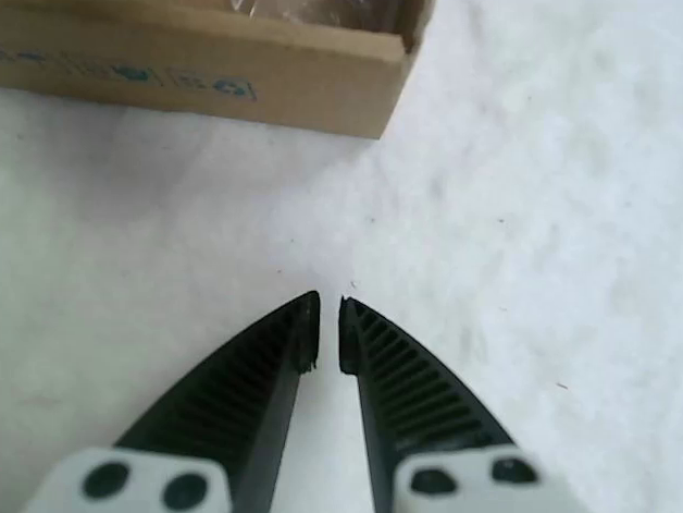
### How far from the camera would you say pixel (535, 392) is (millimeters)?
143 mm

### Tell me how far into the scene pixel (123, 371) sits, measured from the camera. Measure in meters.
0.145 m

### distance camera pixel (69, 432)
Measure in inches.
5.7 in

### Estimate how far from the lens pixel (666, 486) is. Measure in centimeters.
14.1 cm

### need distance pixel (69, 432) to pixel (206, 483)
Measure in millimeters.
93 mm

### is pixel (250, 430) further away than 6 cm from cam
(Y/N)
Y

